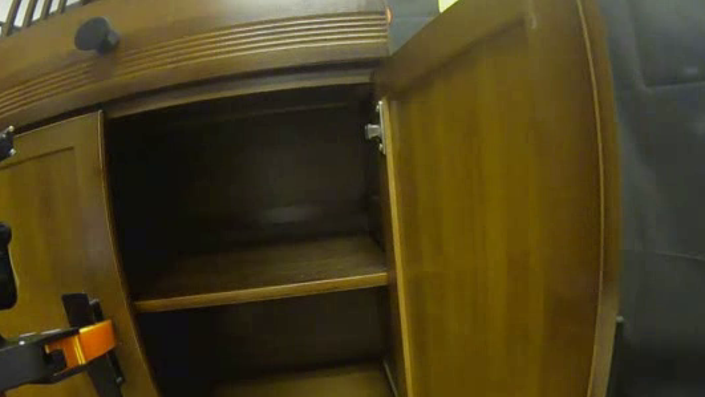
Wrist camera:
The vector from the surface at column 473, row 94 to the surface at column 315, row 137 has a length of 492 mm.
Measured from the camera, the surface at column 315, row 137 is 684 mm away.
Judging by eye, the surface at column 393, row 109 is 350 mm from the camera.
The depth of the surface at column 486, row 327 is 217 mm.
The surface at column 558, row 221 has a depth from the camera of 149 mm.
The distance between the camera and the surface at column 602, row 150 comes out to 123 mm.
Seen from the camera, the surface at column 663, row 57 lies at a depth of 668 mm.
